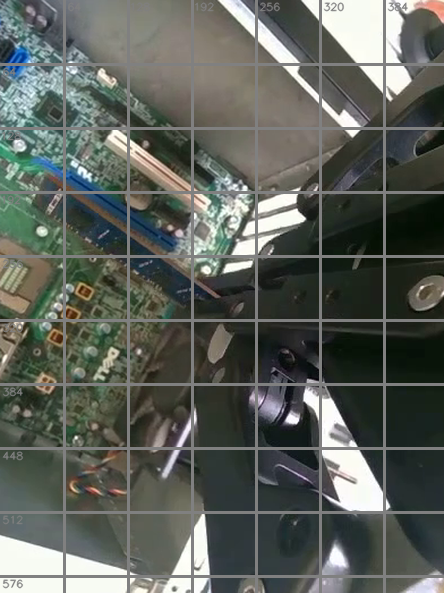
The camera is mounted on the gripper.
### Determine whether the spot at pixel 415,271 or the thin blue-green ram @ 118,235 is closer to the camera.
The spot at pixel 415,271 is nearer.

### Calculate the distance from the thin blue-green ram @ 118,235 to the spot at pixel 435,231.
~9.4 centimetres

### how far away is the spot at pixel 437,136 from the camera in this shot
Estimated at 9.5 centimetres.

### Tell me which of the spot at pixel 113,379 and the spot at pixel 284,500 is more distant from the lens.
The spot at pixel 113,379 is further away.

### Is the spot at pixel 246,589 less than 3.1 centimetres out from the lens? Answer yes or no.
No

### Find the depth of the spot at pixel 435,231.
Roughly 7.5 centimetres from the viewpoint.

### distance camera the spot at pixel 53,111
Looks like 31.0 centimetres.

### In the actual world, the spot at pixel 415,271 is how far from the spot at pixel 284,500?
Close to 4.3 centimetres.

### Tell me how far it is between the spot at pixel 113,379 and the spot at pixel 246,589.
27.2 centimetres or so.

